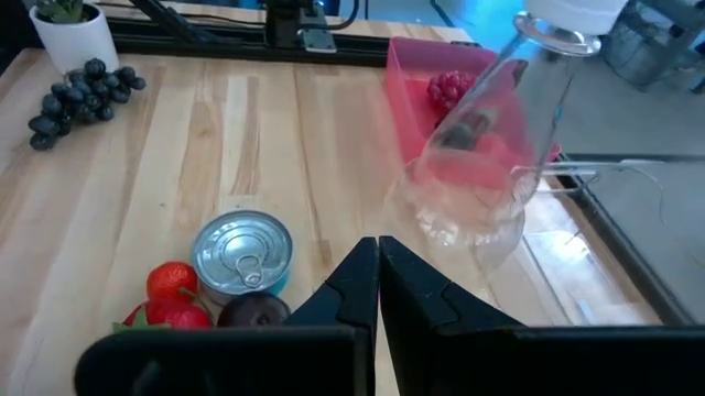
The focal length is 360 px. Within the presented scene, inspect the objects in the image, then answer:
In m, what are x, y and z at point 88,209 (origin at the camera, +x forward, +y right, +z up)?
(0.349, -0.257, -0.015)

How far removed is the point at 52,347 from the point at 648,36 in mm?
3854

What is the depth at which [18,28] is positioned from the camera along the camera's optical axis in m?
0.48

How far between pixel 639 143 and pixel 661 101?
76.6 centimetres

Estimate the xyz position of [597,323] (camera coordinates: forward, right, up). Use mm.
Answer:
(372, 259, -136)

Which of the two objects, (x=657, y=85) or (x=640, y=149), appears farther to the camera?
(x=657, y=85)

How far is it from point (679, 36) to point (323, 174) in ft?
11.24

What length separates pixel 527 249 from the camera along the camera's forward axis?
0.41 meters

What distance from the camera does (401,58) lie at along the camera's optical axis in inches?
23.16

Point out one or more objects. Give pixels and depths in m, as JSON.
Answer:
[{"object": "red raspberry", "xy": [448, 89], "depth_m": 0.530}]

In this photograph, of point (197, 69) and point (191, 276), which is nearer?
point (191, 276)

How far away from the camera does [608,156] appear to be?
6.749 feet

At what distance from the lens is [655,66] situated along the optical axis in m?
2.73

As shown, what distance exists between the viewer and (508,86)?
0.489 ft

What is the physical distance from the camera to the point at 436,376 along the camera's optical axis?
58 mm

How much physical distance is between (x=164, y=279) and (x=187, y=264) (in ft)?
0.07

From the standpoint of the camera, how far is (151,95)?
47.6 cm

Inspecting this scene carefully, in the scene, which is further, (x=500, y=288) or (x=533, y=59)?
(x=500, y=288)
